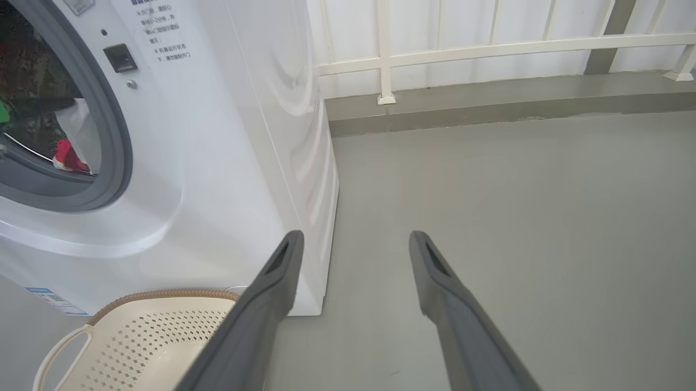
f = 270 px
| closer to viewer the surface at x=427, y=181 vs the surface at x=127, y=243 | the surface at x=127, y=243 |
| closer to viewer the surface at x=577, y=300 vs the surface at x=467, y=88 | the surface at x=577, y=300 |
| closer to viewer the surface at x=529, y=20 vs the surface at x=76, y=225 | the surface at x=76, y=225 |
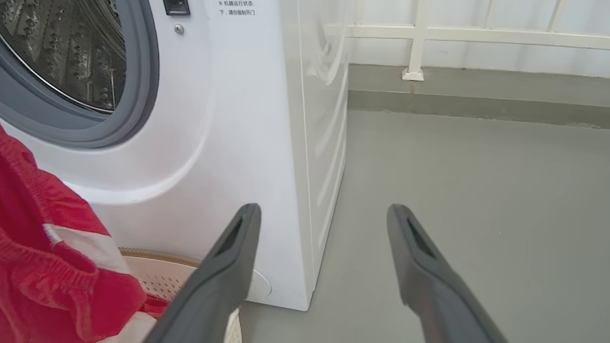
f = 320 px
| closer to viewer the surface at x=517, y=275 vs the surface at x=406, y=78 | the surface at x=517, y=275 |
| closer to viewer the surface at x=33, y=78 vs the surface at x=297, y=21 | the surface at x=297, y=21 |
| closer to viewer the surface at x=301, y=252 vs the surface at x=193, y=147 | the surface at x=193, y=147 |
